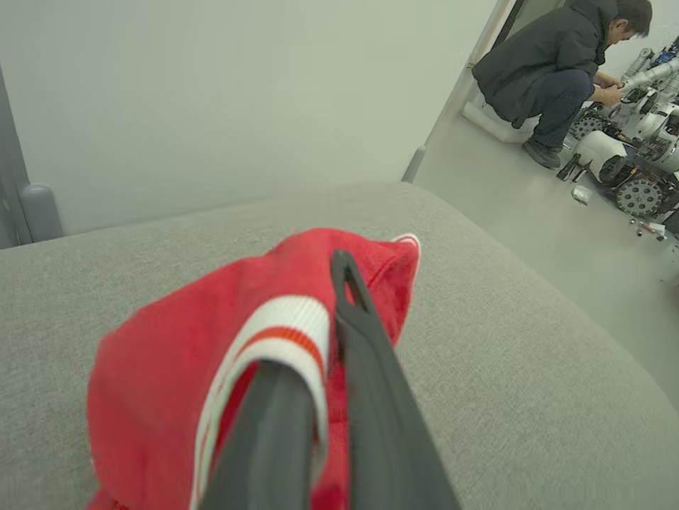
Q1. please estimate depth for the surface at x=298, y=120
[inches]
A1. 26.3 in

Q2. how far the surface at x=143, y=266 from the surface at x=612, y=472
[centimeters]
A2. 44.9 cm

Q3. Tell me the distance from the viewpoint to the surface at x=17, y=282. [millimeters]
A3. 233 mm

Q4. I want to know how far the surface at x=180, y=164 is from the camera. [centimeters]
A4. 58.0 cm

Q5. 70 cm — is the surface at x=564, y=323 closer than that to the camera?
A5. Yes

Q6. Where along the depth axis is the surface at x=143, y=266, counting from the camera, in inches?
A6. 11.1 in

